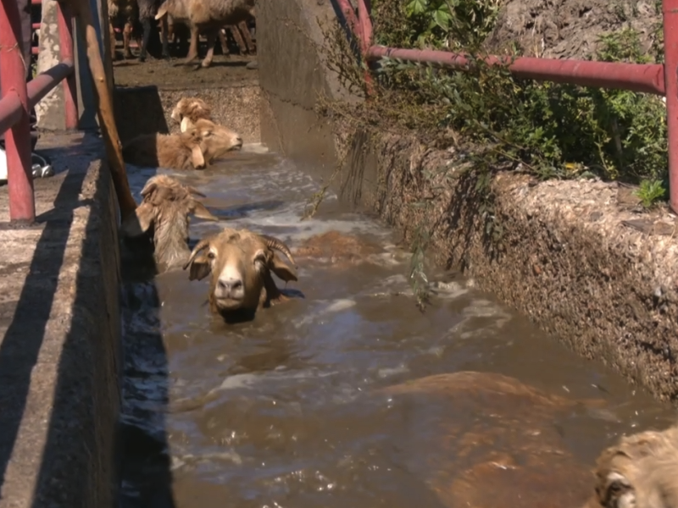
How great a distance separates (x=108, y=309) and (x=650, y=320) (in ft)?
7.06

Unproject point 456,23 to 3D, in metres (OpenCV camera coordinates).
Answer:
(0.67, -1.32, 5.97)

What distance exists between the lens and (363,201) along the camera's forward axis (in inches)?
313

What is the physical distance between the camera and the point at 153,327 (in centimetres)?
570

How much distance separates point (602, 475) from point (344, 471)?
3.68ft

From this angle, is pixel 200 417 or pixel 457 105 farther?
pixel 457 105

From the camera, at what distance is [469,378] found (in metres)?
4.41

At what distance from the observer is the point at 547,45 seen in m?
6.95

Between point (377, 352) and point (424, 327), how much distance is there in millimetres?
395

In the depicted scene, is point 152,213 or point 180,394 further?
point 152,213

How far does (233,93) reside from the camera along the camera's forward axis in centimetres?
1327

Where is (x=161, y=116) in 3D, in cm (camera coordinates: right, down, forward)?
(-224, -174, 1315)

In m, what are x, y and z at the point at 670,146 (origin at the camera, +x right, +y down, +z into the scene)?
(1.25, -0.40, 3.93)

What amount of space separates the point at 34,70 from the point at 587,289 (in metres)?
8.97

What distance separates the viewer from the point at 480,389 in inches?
169

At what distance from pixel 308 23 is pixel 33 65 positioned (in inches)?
162

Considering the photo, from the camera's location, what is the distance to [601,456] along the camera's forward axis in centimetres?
313

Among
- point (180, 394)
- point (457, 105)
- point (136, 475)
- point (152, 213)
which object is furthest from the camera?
point (152, 213)

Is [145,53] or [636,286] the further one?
[145,53]

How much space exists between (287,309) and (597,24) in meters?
2.76

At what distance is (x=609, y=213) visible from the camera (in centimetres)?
420

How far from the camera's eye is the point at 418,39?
7.65 metres

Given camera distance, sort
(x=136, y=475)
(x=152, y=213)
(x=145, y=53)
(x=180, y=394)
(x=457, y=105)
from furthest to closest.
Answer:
1. (x=145, y=53)
2. (x=152, y=213)
3. (x=457, y=105)
4. (x=180, y=394)
5. (x=136, y=475)
